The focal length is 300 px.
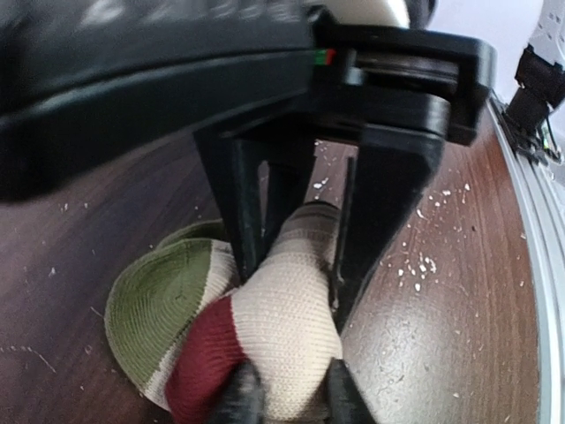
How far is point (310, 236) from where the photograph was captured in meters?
0.114

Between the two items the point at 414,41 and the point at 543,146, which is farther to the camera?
the point at 543,146

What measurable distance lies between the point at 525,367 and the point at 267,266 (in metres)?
0.170

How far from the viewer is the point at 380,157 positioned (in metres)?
0.068

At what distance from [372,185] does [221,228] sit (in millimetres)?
102

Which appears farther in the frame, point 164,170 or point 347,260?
point 164,170

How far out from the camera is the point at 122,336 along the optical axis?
0.353 feet

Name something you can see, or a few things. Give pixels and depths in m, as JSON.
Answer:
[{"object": "striped sock", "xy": [292, 318], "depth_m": 0.087}]

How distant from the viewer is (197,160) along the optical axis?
0.196 metres

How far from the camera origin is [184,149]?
20.1cm

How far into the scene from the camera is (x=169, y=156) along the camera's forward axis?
194 millimetres

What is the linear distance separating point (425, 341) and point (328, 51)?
0.140 meters

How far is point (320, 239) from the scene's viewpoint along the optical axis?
112mm

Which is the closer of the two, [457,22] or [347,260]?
[347,260]

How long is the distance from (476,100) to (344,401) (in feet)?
0.274

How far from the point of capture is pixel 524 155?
313mm

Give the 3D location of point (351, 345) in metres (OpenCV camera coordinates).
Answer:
(0.029, 0.059, 0.130)

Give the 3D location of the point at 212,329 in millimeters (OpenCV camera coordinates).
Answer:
(-25, 36, 90)
